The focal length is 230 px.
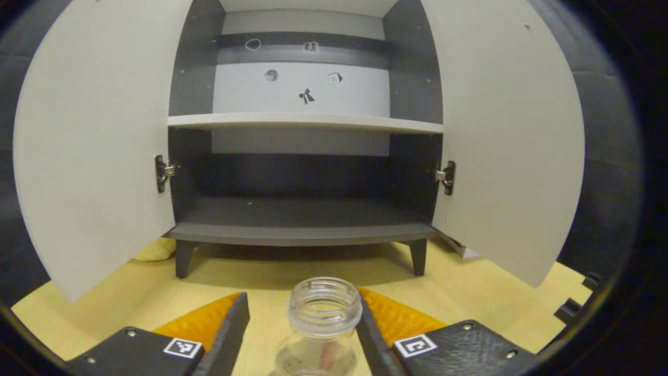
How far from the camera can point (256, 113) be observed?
0.297 meters

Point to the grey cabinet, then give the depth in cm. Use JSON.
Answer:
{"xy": [304, 218], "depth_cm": 45.4}

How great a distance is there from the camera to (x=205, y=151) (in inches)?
19.54

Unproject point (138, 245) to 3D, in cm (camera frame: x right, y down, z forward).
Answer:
(-26.4, 9.7, 22.4)

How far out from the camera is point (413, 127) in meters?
0.349

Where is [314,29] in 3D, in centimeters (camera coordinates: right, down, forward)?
(-3.4, -53.2, 53.2)

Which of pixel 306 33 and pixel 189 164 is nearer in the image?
pixel 189 164

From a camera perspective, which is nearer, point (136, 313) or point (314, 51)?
point (136, 313)

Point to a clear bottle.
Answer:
[320, 340]

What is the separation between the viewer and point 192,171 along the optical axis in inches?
16.65

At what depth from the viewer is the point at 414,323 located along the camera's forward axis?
0.099 metres

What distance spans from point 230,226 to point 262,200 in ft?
0.534

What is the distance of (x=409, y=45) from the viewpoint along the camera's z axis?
0.450 metres

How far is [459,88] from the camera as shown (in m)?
0.310

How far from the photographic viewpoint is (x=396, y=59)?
539mm

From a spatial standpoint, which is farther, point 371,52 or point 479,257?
point 371,52

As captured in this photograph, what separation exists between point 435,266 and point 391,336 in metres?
0.483

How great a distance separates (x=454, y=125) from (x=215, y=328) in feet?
1.377

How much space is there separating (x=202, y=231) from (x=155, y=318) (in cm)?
21.3
